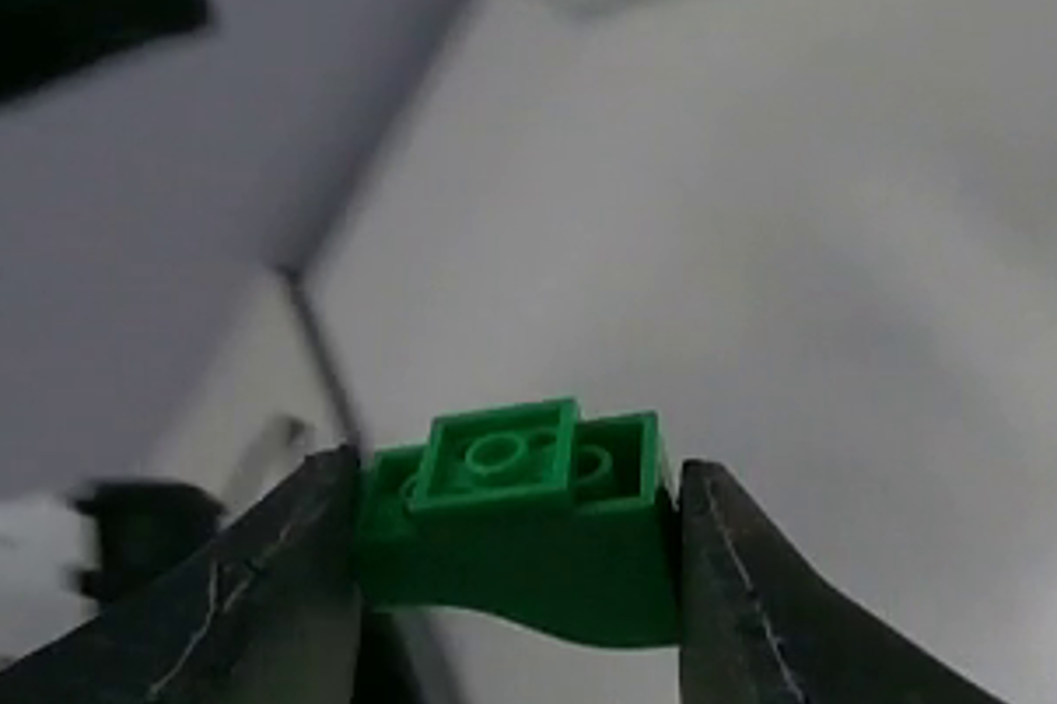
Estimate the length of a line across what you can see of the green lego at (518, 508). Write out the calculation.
Physical size ≈ 2.2 cm
Opposite edges: (518, 408), (518, 621)
Apparent size = 621 - 408 = 213 px
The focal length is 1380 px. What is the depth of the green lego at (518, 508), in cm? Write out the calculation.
Distance = focal length · physical size / apparent size = 1380 · 2.2 / 213 = 14.3 cm
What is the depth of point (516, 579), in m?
0.141
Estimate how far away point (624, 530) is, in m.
0.136
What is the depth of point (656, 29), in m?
0.630
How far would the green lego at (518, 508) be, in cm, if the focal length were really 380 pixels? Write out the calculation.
Distance = focal length · physical size / apparent size = 380 · 2.2 / 213 = 3.9 cm
